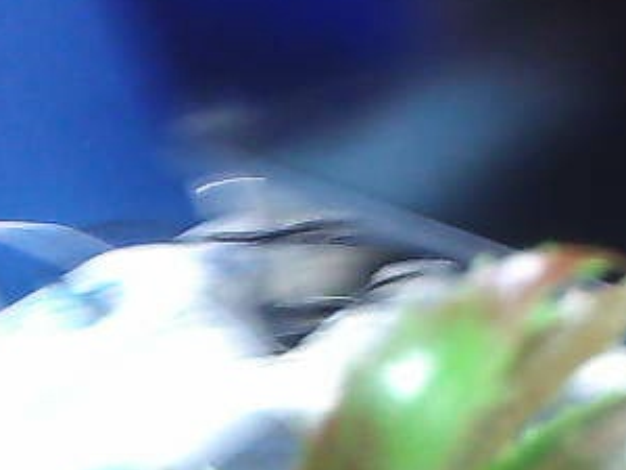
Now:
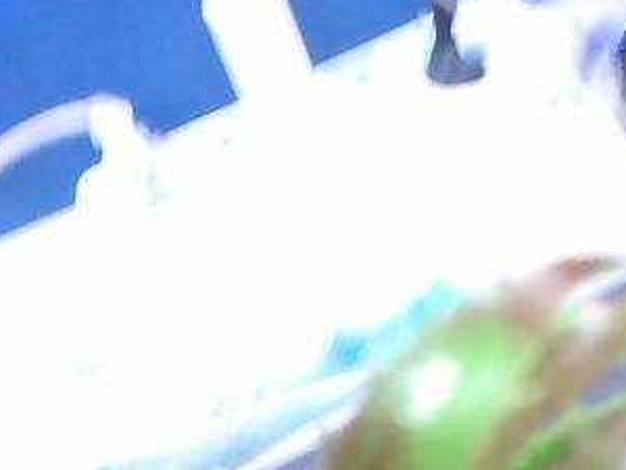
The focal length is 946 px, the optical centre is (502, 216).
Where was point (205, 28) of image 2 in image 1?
out of view
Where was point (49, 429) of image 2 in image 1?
out of view
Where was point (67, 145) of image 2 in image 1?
out of view
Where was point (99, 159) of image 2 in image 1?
out of view
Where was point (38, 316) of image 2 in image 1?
out of view
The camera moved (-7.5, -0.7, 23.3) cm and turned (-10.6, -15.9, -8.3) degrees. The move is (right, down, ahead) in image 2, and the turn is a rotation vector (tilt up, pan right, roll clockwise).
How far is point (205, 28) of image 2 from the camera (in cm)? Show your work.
Same point in image 1: out of view, so can't triangulate
Depth by eye ≈ 52.9 cm
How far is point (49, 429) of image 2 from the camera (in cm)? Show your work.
Same point in image 1: out of view, so can't triangulate
Depth by eye ≈ 34.5 cm
